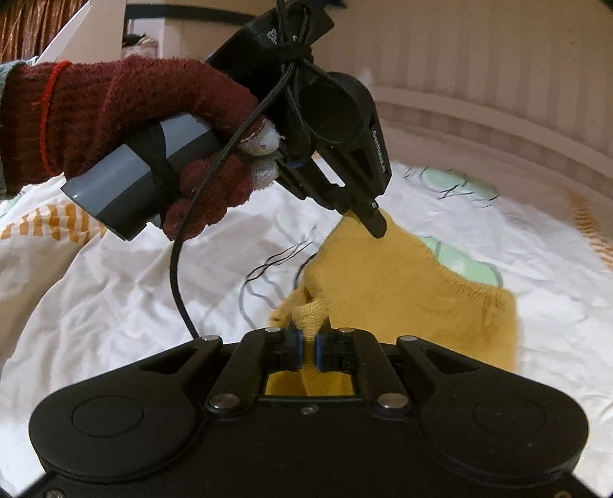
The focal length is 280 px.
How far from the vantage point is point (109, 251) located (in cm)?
29.1

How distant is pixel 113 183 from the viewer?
0.305 ft

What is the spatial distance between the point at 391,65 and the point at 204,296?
1072 millimetres

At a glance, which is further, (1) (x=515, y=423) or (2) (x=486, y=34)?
(2) (x=486, y=34)

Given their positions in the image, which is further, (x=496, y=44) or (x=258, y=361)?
(x=496, y=44)

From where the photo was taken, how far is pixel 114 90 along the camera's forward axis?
84mm

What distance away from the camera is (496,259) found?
0.33 meters

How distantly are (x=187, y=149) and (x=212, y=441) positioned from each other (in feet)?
0.36

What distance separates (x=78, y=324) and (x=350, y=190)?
0.26m

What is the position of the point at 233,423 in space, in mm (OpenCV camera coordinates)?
(-16, 35, 49)

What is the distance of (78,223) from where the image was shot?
296 millimetres

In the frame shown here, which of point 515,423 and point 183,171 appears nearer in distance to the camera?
point 515,423

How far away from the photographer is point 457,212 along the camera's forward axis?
1.562ft

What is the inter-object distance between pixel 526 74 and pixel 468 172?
464 mm

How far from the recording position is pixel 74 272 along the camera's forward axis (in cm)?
24.7

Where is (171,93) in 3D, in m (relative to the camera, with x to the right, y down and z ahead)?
(-0.057, -0.064, 0.095)

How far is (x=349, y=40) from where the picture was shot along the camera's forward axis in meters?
0.94

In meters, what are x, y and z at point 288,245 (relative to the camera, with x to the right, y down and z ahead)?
(-0.026, -0.005, 0.346)

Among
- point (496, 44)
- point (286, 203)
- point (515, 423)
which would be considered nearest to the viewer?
point (515, 423)

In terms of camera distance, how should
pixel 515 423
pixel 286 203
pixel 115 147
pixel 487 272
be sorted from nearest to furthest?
pixel 515 423 < pixel 115 147 < pixel 487 272 < pixel 286 203

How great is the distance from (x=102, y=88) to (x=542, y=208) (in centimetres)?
82.3

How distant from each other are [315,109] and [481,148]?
3.009 ft

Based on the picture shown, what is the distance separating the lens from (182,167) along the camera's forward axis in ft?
0.36
